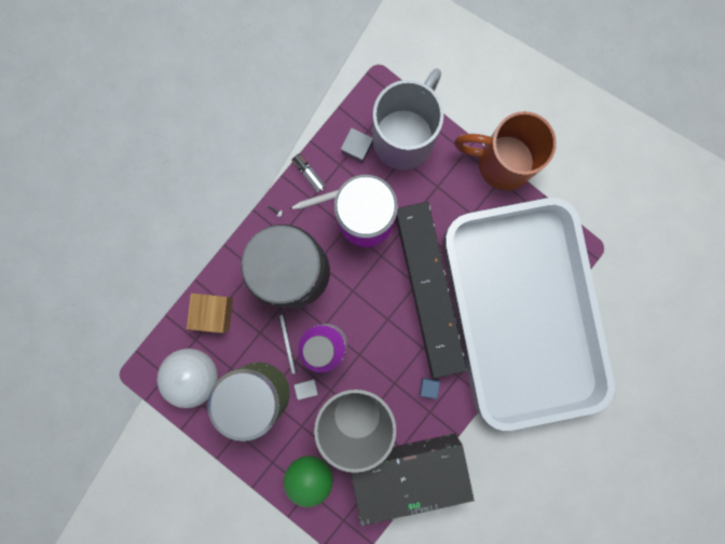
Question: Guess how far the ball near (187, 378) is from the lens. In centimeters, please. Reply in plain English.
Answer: 79.7 cm.

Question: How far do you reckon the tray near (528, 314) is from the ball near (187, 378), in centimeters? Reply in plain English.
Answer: The distance is about 40.1 cm.

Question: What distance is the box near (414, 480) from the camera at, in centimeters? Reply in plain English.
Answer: 78.2 cm, roughly.

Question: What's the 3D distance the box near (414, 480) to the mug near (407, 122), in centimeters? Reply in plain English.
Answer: They're about 41.8 cm apart.

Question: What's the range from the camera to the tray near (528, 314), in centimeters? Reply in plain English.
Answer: It's 85.9 cm away.

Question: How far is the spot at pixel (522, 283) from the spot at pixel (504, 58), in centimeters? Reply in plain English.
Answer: 27.7 cm

